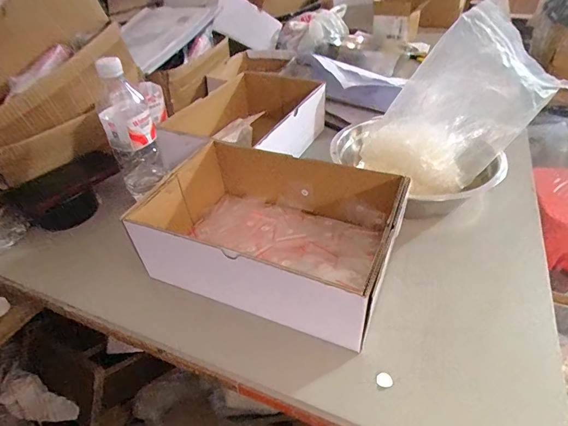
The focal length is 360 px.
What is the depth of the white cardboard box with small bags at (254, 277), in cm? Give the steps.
Edge pixels: (126, 213), (379, 294)
Actual span ≈ 33.1 cm
Apparent span = √((379 - 126)² + (294 - 213)²) = 266 px
Depth = focal length · actual span / apparent span = 360 · 33.1 / 266 = 44.8 cm
